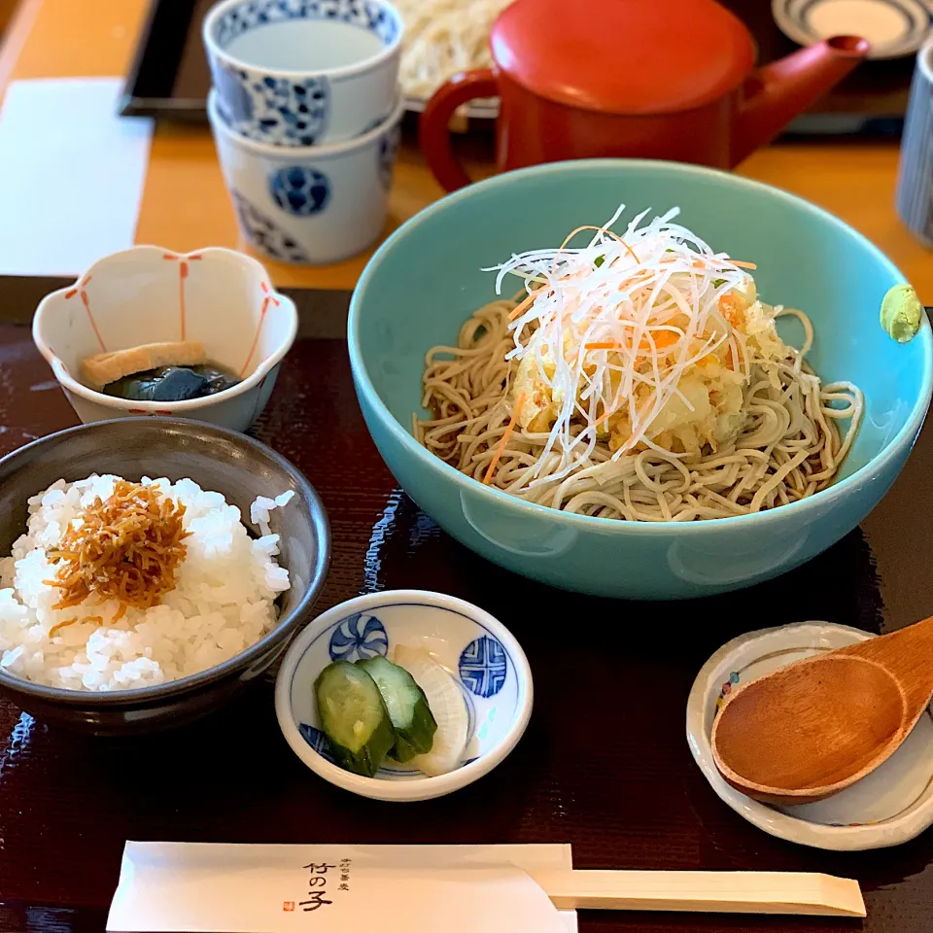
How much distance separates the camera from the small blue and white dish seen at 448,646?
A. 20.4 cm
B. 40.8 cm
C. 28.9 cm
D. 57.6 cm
D
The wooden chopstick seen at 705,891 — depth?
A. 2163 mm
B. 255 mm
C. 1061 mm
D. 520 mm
D
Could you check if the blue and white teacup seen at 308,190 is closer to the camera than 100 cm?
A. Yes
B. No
A
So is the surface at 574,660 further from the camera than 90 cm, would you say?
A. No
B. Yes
A
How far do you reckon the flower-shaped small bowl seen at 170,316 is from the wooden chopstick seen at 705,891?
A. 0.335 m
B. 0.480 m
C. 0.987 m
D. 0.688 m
A
